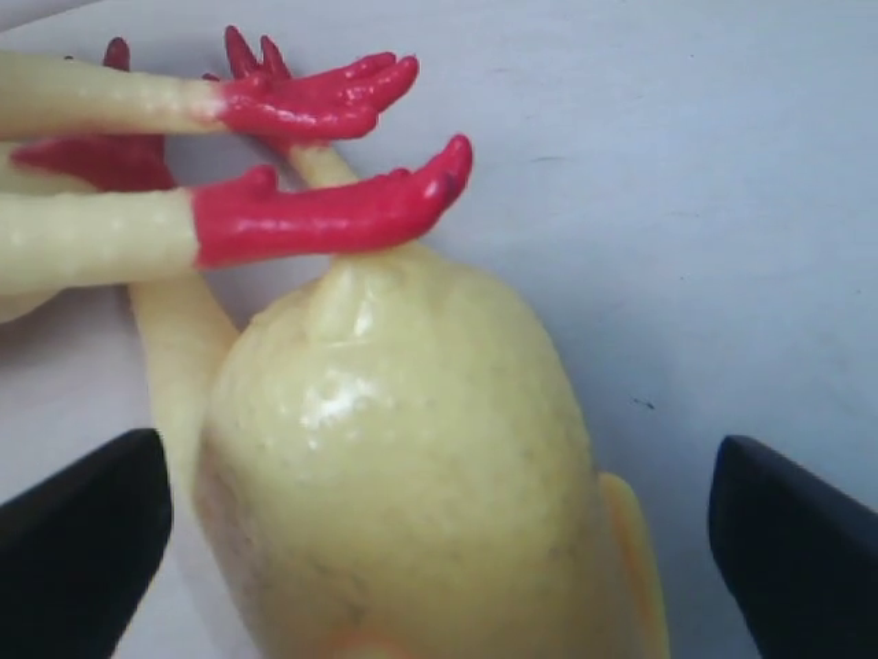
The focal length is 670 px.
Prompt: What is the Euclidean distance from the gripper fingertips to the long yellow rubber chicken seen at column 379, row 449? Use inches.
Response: 0.5

